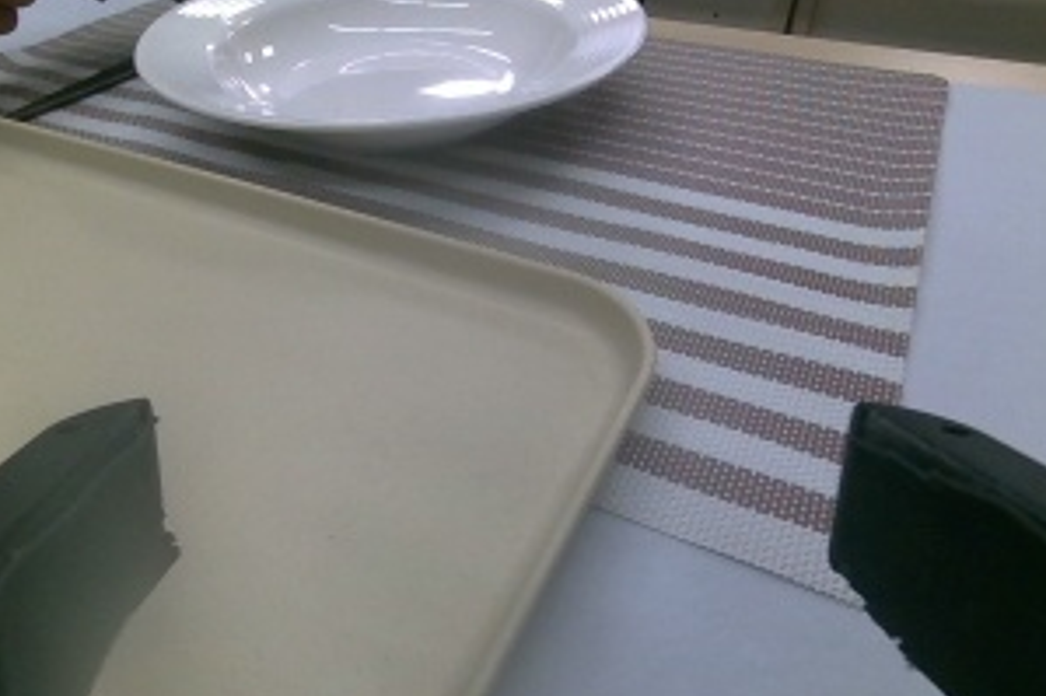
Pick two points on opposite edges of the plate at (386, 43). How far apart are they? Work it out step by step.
Real size ≈ 19.1 cm
Edge pixels: (134, 57), (631, 57)
Size in pixels = 631 - 134 = 497 px
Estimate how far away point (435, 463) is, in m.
0.179
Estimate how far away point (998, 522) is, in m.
0.069
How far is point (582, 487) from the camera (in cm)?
16.2
